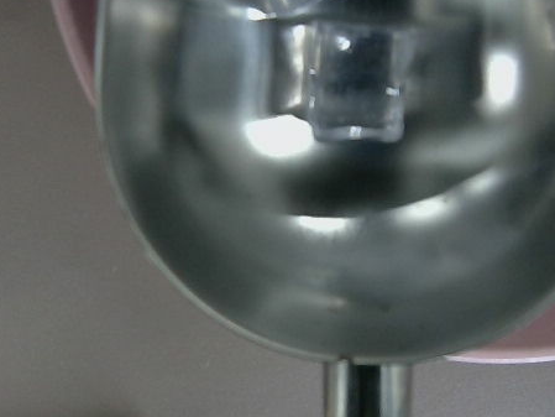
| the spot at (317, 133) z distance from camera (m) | 0.132 |
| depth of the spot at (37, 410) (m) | 0.254 |
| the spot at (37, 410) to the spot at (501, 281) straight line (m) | 0.217 |
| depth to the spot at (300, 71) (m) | 0.133 |
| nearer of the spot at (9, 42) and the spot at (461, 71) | spot at (461, 71) |
